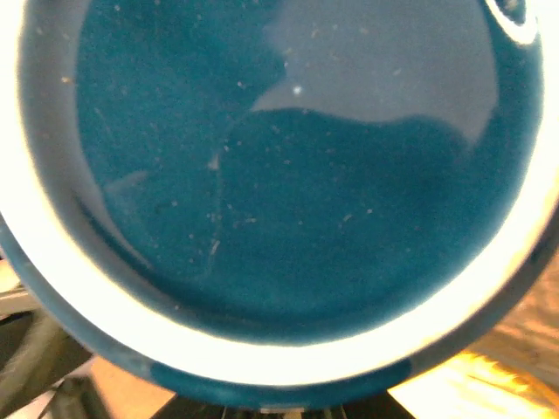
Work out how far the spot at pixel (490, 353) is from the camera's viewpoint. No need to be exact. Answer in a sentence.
That's 268 mm.
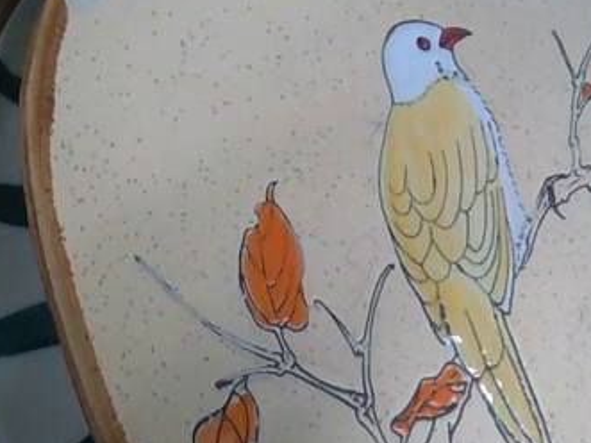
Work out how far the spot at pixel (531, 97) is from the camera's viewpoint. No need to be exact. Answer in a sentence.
That's 174 mm.
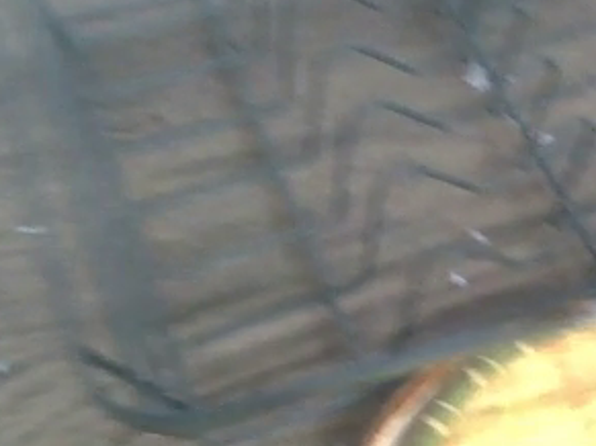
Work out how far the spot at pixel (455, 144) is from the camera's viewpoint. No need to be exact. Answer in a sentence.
That's 363 mm.
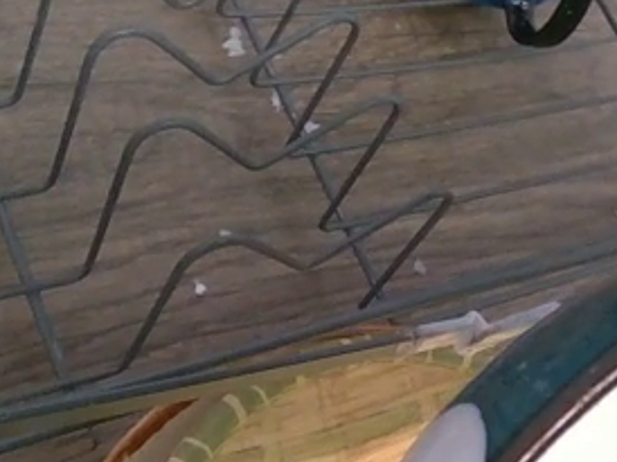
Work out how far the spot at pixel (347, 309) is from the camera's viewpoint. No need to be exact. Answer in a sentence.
That's 308 mm.
